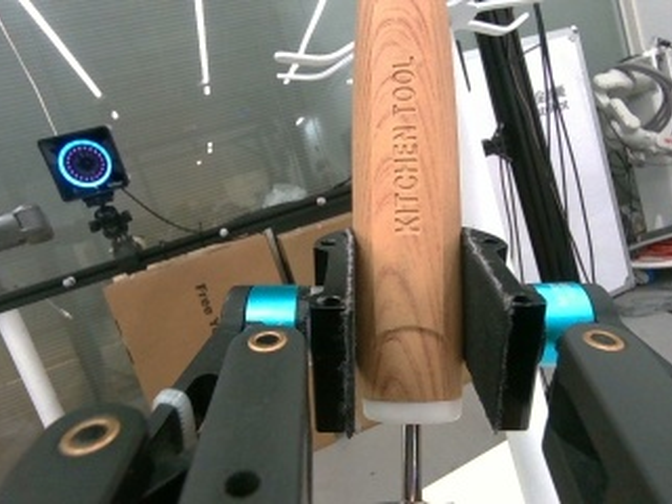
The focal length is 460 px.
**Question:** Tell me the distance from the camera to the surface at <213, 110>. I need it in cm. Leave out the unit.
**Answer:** 231

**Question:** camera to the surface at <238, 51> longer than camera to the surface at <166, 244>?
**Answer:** yes

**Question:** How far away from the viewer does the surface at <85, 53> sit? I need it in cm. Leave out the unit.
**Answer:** 214

